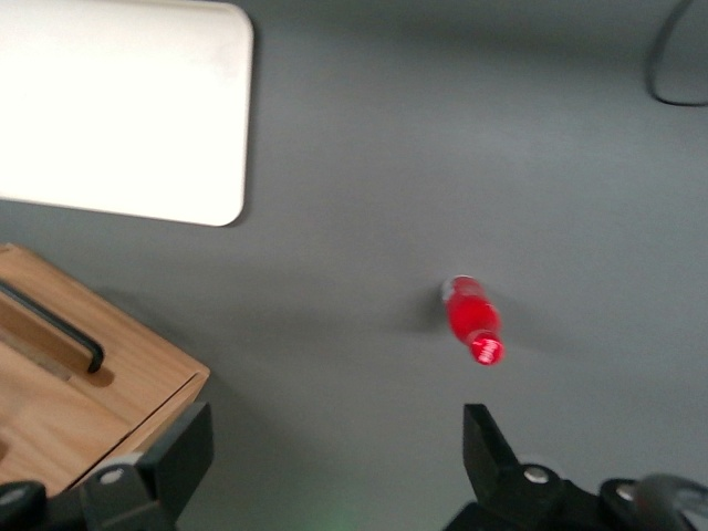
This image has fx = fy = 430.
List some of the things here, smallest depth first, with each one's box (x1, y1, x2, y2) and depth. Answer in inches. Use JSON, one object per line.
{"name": "red bottle", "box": [442, 275, 504, 365], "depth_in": 16.9}
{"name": "wooden box", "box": [0, 244, 209, 496], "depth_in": 18.4}
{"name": "white tray", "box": [0, 0, 253, 226], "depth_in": 21.7}

